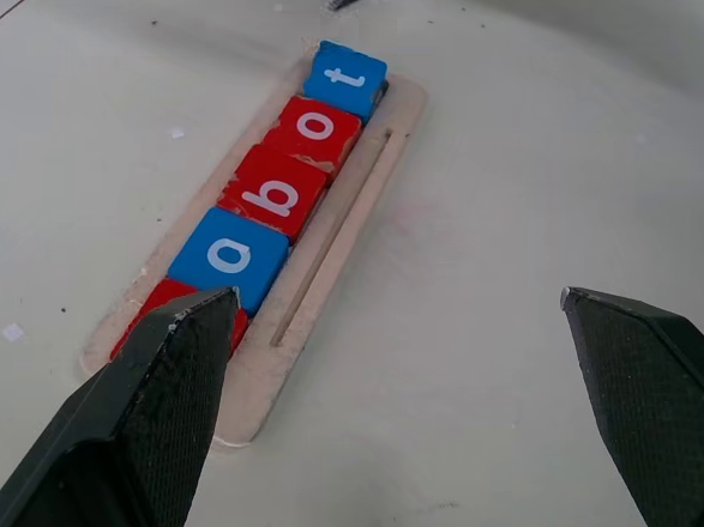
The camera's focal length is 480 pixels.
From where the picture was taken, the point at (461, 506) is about 14.3 centimetres away.
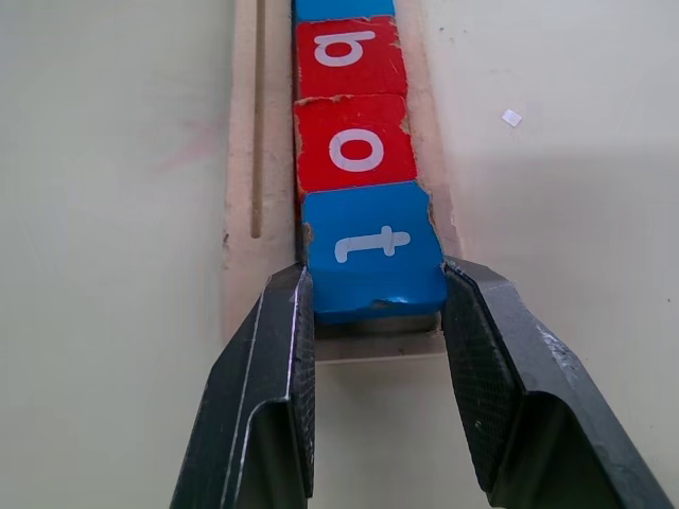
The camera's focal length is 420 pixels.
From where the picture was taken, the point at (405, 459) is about 7.9 centimetres away.
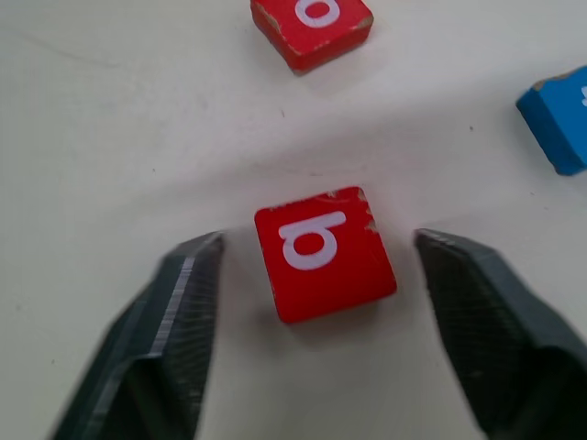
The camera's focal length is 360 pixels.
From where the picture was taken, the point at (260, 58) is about 12.6 centimetres away.
